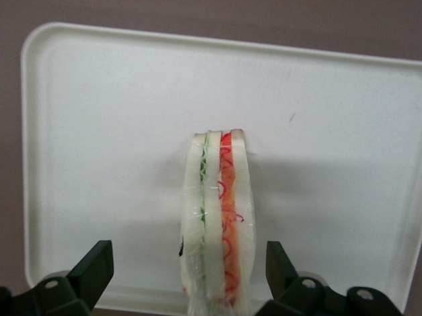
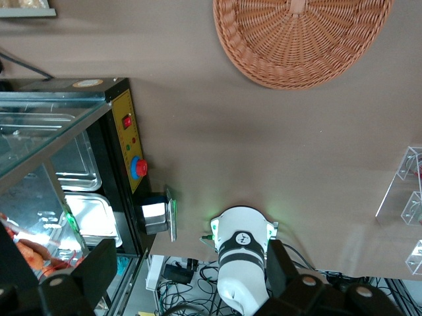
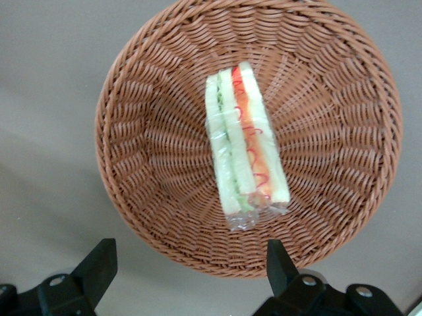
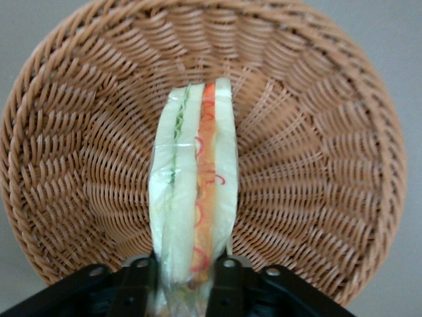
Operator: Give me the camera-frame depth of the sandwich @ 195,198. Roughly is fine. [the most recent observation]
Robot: Its depth is about 0.13 m.
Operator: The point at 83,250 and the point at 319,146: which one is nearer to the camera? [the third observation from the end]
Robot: It's the point at 83,250.
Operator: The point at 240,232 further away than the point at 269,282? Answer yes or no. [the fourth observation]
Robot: Yes
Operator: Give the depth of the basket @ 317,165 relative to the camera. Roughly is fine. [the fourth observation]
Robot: About 0.21 m.
